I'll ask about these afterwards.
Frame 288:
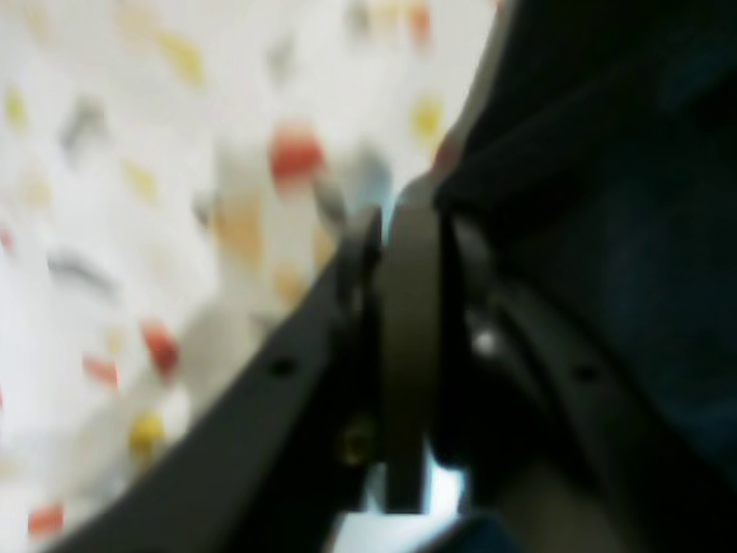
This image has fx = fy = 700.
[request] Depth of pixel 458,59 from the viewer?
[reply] 14.3 centimeters
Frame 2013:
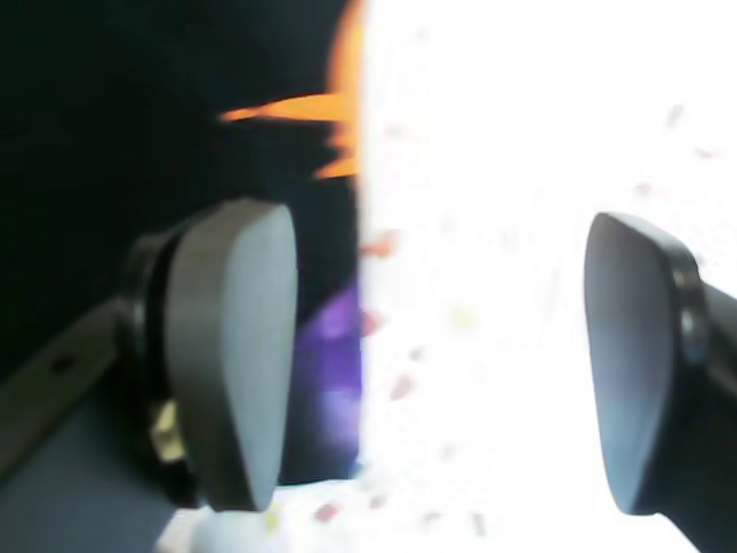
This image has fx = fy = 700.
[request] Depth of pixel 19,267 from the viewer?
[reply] 22.8 centimeters
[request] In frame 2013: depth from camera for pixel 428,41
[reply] 22.6 centimeters
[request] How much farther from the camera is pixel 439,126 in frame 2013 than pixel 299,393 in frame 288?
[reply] 14.6 centimeters
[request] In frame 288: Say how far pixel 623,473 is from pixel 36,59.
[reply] 15.4 centimeters
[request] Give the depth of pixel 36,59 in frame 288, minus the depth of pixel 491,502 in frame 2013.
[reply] -5.8 centimeters
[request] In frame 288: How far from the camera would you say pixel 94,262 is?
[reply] 17.0 centimeters
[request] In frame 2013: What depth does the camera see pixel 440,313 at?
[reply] 22.4 centimeters
